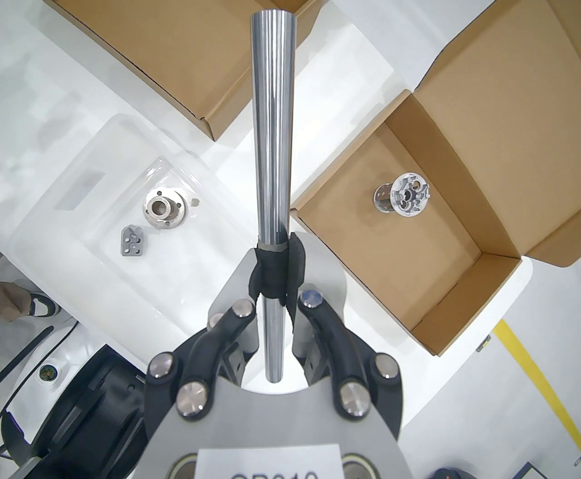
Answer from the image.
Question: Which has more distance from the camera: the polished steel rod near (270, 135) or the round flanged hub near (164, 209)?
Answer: round flanged hub

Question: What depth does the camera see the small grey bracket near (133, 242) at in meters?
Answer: 0.302

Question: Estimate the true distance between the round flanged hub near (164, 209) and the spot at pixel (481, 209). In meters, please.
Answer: 0.466

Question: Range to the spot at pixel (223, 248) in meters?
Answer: 0.325

